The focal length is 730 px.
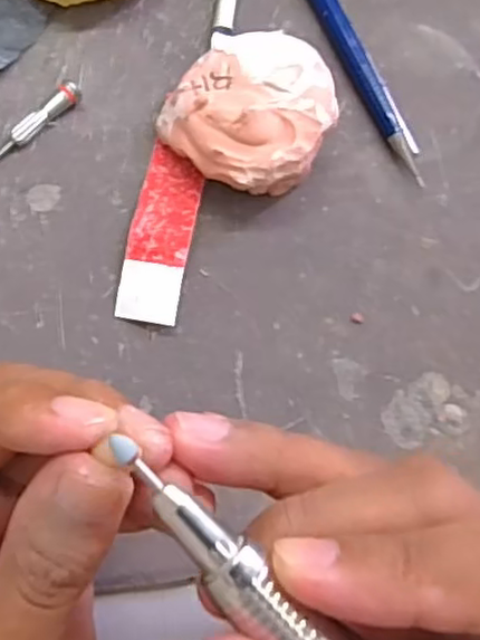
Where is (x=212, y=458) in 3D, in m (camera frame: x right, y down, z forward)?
(-0.006, 0.028, 0.158)

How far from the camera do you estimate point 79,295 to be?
239 millimetres

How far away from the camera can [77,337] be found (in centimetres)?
23.6

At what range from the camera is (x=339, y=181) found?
26.4cm

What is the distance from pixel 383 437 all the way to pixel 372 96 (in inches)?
4.66

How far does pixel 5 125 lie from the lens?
249mm

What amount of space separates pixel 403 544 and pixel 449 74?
0.20 metres

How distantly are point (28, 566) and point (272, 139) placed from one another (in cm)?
14.7

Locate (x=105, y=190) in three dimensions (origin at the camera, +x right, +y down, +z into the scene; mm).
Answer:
(-47, -45, 249)

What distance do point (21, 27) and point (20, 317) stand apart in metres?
0.11

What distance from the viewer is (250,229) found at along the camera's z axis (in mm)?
254

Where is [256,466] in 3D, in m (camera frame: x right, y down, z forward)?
(0.003, 0.030, 0.161)

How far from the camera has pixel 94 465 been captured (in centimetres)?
14.3

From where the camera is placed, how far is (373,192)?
264 millimetres

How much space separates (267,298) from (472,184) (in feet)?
0.29

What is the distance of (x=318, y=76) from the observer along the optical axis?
23.9 centimetres

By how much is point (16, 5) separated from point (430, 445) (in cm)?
21.2

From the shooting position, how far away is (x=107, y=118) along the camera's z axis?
0.26 meters
